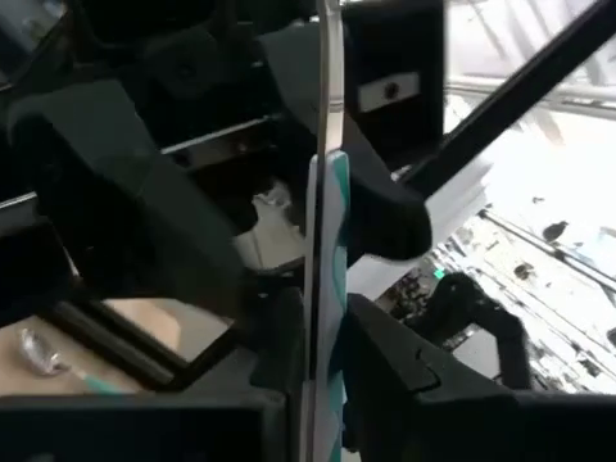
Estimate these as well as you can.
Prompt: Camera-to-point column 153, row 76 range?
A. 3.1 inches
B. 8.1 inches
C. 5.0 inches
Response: C.

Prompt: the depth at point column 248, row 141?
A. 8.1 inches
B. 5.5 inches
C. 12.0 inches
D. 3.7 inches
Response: B.

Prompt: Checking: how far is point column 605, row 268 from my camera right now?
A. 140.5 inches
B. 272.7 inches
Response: A.

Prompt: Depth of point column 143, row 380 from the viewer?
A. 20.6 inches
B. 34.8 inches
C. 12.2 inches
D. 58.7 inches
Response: A.

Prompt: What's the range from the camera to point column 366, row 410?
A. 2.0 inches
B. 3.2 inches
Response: B.

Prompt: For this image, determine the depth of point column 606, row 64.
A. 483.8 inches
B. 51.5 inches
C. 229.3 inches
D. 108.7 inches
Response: D.

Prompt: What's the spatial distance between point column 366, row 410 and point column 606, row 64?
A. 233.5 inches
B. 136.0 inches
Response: B.

